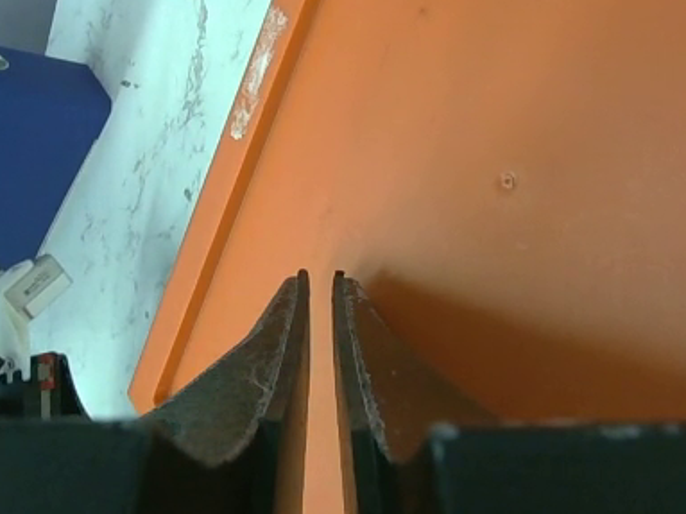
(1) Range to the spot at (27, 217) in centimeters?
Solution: Around 58.0 centimeters.
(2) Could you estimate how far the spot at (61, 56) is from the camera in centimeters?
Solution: Around 61.0 centimeters.
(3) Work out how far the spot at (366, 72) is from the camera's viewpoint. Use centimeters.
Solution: Around 15.2 centimeters.
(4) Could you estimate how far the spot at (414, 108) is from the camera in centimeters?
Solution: Around 14.2 centimeters.
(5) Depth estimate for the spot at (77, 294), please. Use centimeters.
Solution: Around 56.9 centimeters.
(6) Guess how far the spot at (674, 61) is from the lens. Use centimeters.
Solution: Around 10.6 centimeters.
